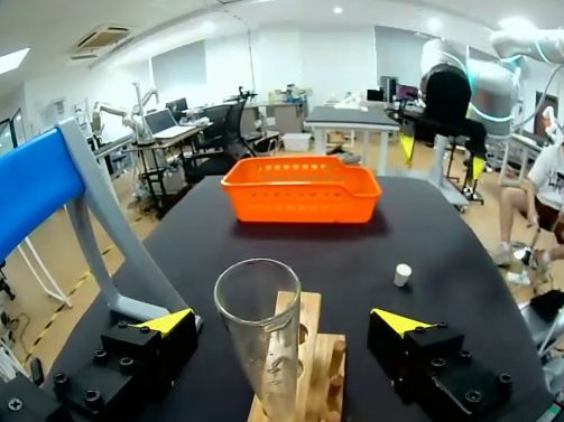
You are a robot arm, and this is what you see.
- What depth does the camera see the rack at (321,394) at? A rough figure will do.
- 17 cm
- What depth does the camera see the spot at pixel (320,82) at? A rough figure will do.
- 442 cm
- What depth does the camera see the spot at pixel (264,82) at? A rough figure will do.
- 458 cm
